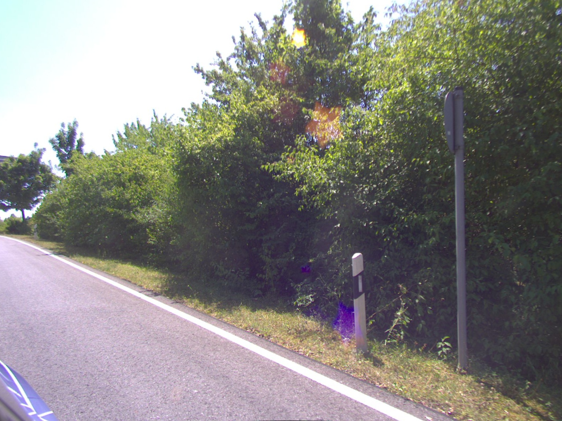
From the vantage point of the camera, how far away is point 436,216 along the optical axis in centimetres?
427

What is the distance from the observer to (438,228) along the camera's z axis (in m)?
4.22

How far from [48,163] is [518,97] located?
38757mm

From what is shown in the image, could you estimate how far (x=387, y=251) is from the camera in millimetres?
5418

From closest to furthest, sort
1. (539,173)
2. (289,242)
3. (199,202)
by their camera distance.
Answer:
(539,173) → (289,242) → (199,202)

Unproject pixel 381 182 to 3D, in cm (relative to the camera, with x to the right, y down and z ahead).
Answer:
(152, -42, 524)

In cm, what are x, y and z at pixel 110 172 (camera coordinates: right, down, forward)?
(-683, -149, 1437)

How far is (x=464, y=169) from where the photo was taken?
396 cm

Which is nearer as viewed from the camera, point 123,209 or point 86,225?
point 123,209

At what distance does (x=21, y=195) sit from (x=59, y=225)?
16.0 m

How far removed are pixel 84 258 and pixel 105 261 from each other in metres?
1.34

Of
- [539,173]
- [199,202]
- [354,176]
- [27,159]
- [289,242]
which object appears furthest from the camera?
[27,159]

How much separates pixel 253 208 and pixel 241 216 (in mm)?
1088

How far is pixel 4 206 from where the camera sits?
32.3 meters

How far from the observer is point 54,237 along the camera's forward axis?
21895mm

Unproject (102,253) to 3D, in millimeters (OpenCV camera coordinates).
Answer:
(-7491, 1744, 15103)

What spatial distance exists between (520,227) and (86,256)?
13.2 meters

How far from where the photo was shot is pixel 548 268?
3405mm

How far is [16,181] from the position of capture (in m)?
32.1

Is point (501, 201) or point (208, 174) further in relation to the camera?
point (208, 174)

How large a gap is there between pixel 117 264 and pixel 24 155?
31.6m

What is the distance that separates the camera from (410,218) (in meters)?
4.81

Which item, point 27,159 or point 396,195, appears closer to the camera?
point 396,195
